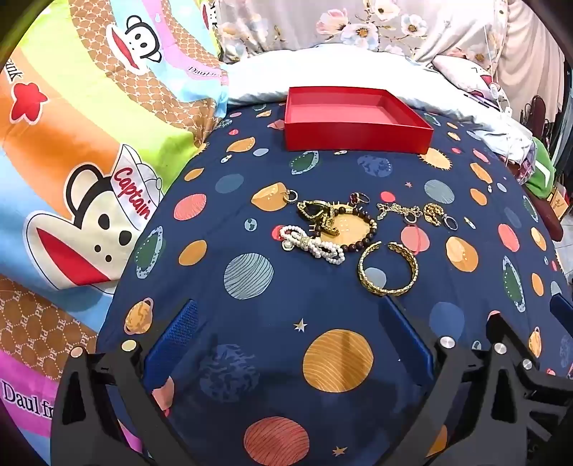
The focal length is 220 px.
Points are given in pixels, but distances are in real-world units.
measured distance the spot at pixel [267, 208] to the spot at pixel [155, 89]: 39.1cm
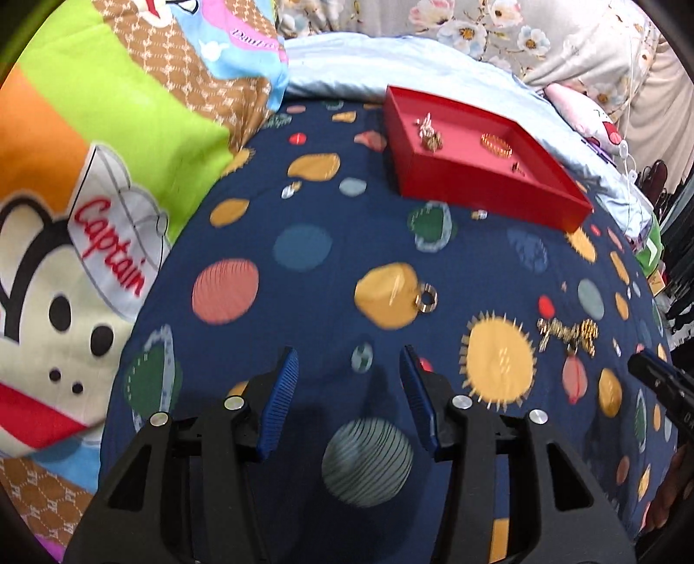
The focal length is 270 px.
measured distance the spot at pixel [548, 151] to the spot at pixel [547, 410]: 52.0cm
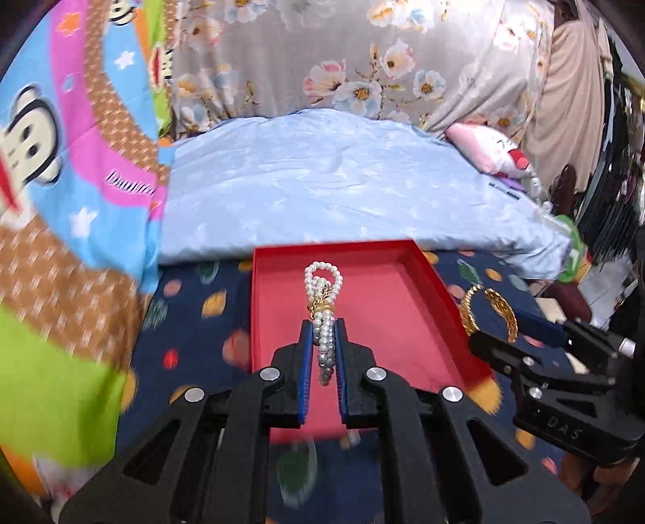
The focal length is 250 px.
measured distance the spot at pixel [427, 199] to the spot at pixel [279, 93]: 77.8cm
